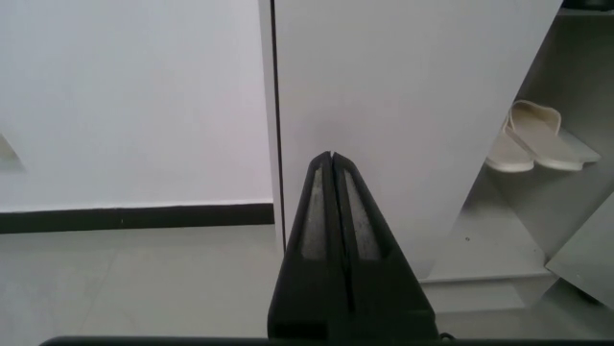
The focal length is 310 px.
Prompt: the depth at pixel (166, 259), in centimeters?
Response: approx. 68.1 centimeters

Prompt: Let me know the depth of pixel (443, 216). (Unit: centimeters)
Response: approx. 39.5 centimeters

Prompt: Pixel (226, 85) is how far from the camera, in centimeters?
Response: approx. 53.6 centimeters

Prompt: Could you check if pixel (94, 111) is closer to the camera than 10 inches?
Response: no

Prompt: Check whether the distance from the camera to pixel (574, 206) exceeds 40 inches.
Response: no

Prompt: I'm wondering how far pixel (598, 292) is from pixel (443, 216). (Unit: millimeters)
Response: approx. 312 millimeters

